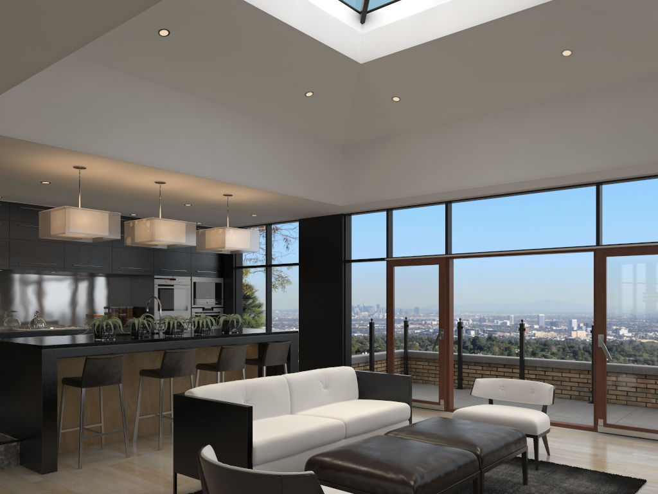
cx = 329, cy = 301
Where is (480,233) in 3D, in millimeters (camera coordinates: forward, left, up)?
(7129, -1910, 857)

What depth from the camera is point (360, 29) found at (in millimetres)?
5872

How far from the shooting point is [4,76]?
3287 millimetres

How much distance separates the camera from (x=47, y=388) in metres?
4.72

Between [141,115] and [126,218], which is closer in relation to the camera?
[141,115]

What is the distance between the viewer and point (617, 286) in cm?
605

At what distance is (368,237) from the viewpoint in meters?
8.24

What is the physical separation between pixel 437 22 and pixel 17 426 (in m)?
5.31

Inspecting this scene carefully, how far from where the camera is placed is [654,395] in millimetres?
5832

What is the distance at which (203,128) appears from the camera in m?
5.97

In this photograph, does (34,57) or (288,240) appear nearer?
(34,57)

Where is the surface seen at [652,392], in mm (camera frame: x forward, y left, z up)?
(5845, -3334, -933)

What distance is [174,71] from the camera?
5405 millimetres

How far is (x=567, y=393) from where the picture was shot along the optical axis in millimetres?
8222

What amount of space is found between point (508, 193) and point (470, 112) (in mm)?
1086

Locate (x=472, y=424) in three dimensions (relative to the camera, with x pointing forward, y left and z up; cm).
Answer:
(440, -111, -95)

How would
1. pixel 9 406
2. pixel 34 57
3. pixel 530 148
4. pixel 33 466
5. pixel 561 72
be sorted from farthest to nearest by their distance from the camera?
pixel 530 148 → pixel 561 72 → pixel 9 406 → pixel 33 466 → pixel 34 57

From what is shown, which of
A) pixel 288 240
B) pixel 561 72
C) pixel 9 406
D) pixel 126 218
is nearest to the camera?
pixel 9 406

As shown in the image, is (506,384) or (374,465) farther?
(506,384)

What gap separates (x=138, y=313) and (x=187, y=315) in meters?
0.79

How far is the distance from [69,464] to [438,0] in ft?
17.7

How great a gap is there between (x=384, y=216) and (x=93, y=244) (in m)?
4.24

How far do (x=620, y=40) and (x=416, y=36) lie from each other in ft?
5.95
